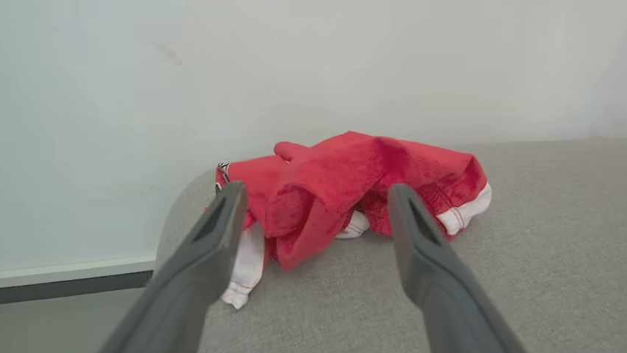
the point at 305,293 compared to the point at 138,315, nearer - the point at 138,315
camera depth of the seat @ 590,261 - 29.0 centimeters
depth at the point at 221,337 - 25.0 centimeters
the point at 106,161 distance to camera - 54.5 centimeters
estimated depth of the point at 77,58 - 46.3 centimeters
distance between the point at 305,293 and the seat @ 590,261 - 23.6 centimeters
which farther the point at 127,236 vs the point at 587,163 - the point at 127,236
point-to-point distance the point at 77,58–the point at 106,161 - 15.4 centimeters
